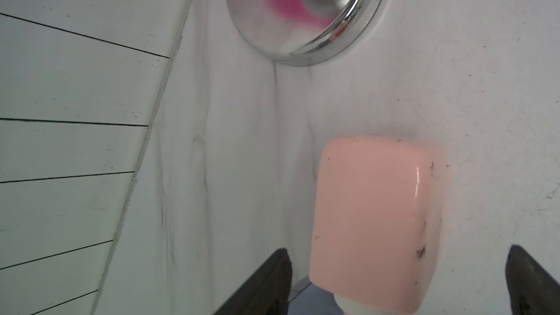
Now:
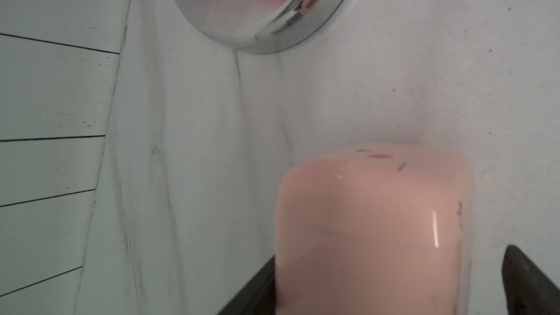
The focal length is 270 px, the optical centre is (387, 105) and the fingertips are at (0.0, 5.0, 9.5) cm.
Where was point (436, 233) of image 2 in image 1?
[418, 177]
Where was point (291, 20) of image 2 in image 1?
[322, 43]
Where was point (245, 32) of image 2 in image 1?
[287, 49]
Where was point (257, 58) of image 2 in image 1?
[292, 69]
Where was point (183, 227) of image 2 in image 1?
[215, 204]
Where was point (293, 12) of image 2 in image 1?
[326, 38]
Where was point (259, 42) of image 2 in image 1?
[294, 57]
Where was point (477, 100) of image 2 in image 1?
[458, 110]
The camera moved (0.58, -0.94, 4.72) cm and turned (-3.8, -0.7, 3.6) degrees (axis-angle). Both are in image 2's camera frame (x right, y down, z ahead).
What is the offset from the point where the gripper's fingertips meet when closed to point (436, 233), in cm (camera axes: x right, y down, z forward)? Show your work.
Match in image 1: (418, 177)
Lens distortion: small
With the camera's turn undone = (418, 177) rotated by (3.8, 0.7, -3.6) degrees = (425, 156)
Disparity in y = 156 - 233 = -77 px
Pixels from centre = 156 - 105 = 51 px
Depth = (focal length × move down - pixels from centre × move ahead) / disparity = (270 × (-0.94) - 51 × 4.72) / (-77) = (-253.8 - 240.72) / (-77) = -494.52 / (-77) = 6.4 cm
Right of the camera ≈ 1.2 cm
Down from the camera ≈ 2.9 cm
From the fingertips = (right, down, depth) - fingertips = (1.2, 2.9, 6.4) - (0.0, 5.0, 9.5) = (1.2, -2.1, -3.1) cm
Between the fingers? no
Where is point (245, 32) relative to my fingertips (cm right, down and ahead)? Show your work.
Match in image 1: (287, 49)
Lens distortion: small
With the camera's turn undone = (287, 49) rotated by (3.8, 0.7, -3.6) degrees = (285, 37)
Disparity in x = 285 - 245 = 40 px
Pixels from centre = 285 - 387 = -102 px
Depth = (focal length × move right - pixels from centre × move ahead) / disparity = (270 × 0.58 - (-102) × 4.72) / 40 = (156.6 - (-481.44)) / 40 = 638.04 / 40 = 16.0 cm
Right of the camera ≈ -8.5 cm
Down from the camera ≈ -4.1 cm
From the fingertips = (right, down, depth) - fingertips = (-8.5, -4.1, 16.0) - (0.0, 5.0, 9.5) = (-8.5, -9.1, 6.5) cm
Between the fingers? no
